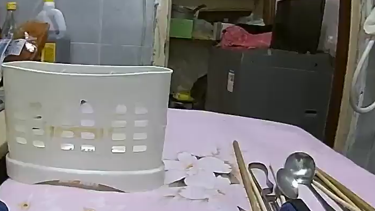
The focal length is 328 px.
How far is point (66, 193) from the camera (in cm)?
33.0
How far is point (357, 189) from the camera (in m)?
0.34
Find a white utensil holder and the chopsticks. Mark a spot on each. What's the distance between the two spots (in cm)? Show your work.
White utensil holder: at (88, 123), depth ~ 32.9 cm
Chopsticks: at (253, 190), depth ~ 35.8 cm
Gap across the image ~ 20.1 cm
Depth gap = 35.8 - 32.9 = 2.9 cm
Straight-line distance = sqrt(gap across the image**2 + depth gap**2) = sqrt(20.1**2 + 2.9**2) = 20.3 cm
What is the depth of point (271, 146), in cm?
50.7
